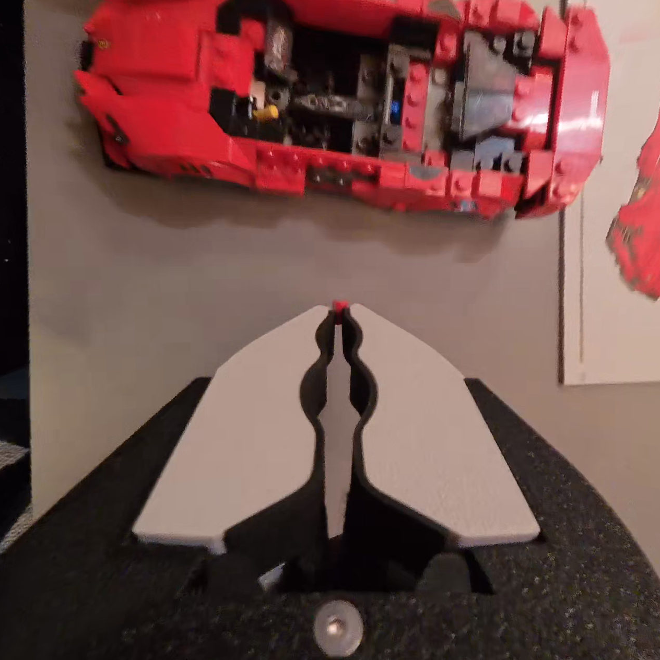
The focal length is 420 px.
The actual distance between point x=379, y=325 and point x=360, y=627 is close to eight centimetres.
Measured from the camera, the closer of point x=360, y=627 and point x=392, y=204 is point x=360, y=627.
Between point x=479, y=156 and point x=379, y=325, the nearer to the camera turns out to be point x=379, y=325.
